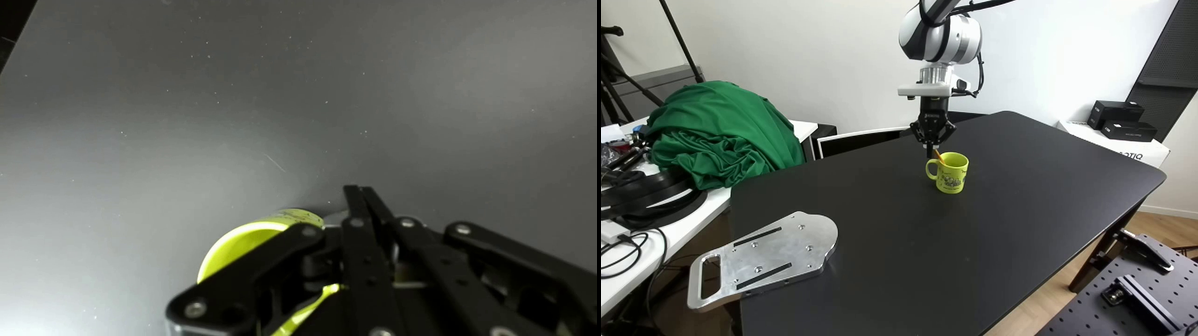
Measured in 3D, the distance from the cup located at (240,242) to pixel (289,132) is 0.12 m.
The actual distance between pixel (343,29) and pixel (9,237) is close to 0.38 m.
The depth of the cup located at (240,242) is 0.22 m.
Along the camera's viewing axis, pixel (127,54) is 0.32 m out.
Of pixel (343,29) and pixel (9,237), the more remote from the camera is pixel (9,237).
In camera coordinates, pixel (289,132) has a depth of 0.30 m.
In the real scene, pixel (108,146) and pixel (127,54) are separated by 0.09 m, point to point.
